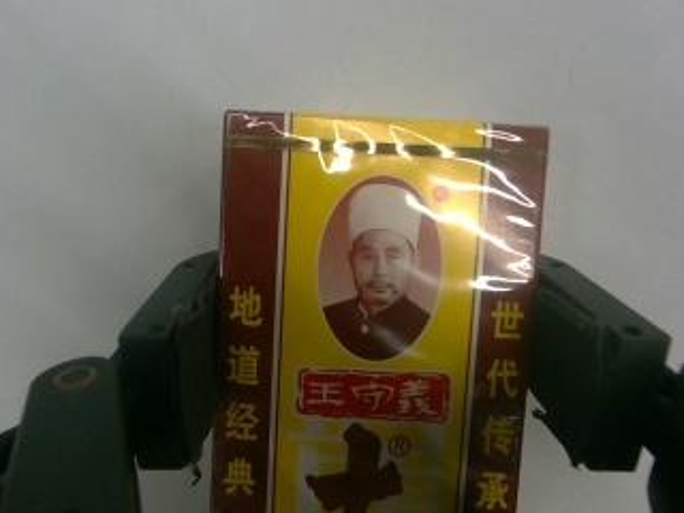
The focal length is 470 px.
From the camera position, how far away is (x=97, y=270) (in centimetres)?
10.9

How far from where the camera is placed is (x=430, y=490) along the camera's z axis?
0.082m

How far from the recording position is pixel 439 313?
0.261 feet

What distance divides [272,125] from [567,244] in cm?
7.4

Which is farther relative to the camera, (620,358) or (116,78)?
(116,78)

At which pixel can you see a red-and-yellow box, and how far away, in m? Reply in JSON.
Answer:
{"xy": [377, 321], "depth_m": 0.079}

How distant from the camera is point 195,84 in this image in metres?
0.106

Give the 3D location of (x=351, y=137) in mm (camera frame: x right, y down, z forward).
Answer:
(2, -19, 75)

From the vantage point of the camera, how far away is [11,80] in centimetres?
10.5

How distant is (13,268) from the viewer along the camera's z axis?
108 mm

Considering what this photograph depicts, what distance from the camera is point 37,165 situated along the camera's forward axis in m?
0.107

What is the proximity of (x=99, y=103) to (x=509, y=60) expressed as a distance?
0.095 meters

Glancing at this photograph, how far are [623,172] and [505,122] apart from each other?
0.095ft

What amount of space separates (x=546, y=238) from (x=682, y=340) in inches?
1.62

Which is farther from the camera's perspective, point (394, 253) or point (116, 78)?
point (116, 78)

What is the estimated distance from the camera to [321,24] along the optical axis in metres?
0.105

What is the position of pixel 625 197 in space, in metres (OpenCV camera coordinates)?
(0.065, -0.013, 0.108)
